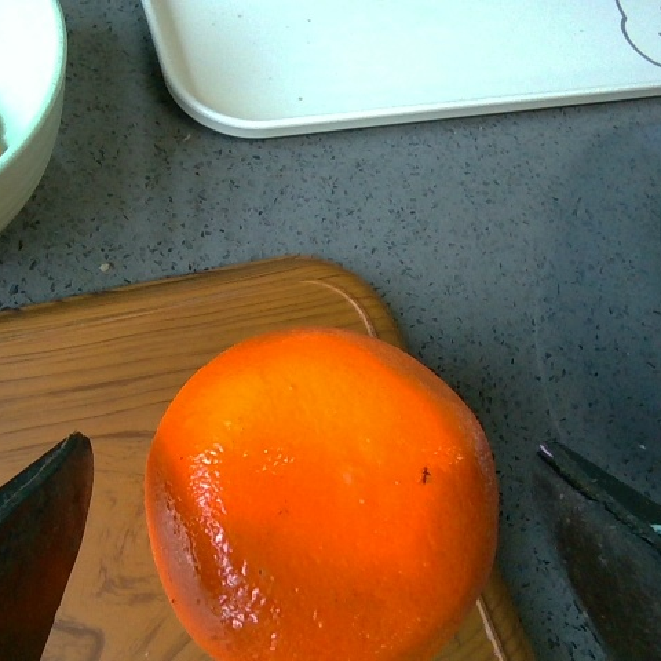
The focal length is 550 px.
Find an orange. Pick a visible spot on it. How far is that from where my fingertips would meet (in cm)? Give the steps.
Where the fingertips would meet: at (307, 454), depth ≈ 10.2 cm
Orange: at (321, 488), depth ≈ 9.1 cm
Forward = object depth - fingertip depth = 9.1 - 10.2 = -1.1 cm
Right of the fingertips ≈ 0.1 cm
Down from the fingertips ≈ 0.4 cm
Total distance = sqrt(forward^2 + right^2 + down^2) = sqrt((-1.1)^2 + 0.1^2 + 0.4^2) = 1.2 cm
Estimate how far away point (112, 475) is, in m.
0.146
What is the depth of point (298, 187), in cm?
20.8
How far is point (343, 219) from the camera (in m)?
0.206
